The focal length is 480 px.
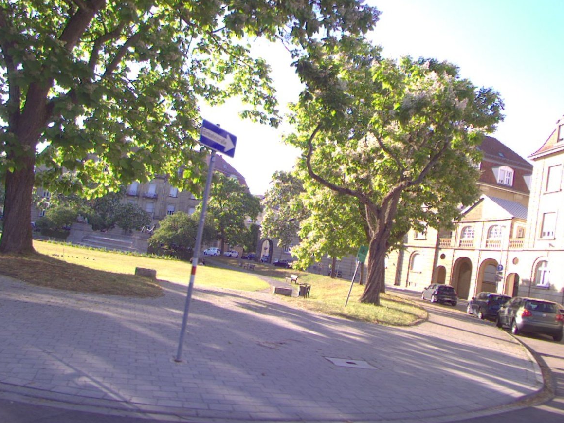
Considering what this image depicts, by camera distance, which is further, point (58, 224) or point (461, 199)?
point (58, 224)

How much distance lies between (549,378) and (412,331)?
3.54m

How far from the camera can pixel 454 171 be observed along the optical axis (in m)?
26.3

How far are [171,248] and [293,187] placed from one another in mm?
23253

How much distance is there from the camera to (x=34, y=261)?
524 inches

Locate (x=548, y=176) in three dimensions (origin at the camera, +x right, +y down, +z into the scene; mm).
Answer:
(23805, -2985, 43386)

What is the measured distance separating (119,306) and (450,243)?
5361 cm

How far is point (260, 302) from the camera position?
526 inches

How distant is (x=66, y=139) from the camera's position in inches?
469

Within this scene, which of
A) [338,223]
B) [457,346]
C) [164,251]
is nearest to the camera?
[457,346]

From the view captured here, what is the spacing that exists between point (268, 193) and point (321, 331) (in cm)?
4719

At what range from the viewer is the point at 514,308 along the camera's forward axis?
19460mm

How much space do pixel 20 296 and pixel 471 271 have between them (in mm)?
56444

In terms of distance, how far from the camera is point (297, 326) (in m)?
10.2

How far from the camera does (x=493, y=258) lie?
164 feet

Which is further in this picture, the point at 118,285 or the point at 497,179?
the point at 497,179

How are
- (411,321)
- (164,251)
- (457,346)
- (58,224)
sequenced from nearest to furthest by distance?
(457,346)
(411,321)
(164,251)
(58,224)

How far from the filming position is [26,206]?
47.0 feet

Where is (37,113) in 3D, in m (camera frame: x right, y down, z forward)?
(-6.94, -2.68, 13.78)

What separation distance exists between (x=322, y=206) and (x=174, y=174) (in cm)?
951

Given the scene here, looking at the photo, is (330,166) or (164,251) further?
(164,251)

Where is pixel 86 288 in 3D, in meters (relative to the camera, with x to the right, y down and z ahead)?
(-4.39, 1.67, 10.69)

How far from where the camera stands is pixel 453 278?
56.0 m
